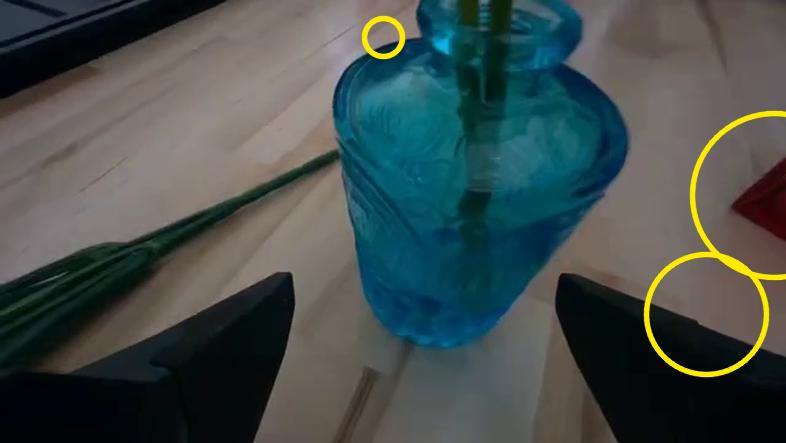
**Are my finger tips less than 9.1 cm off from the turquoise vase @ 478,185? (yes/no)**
yes

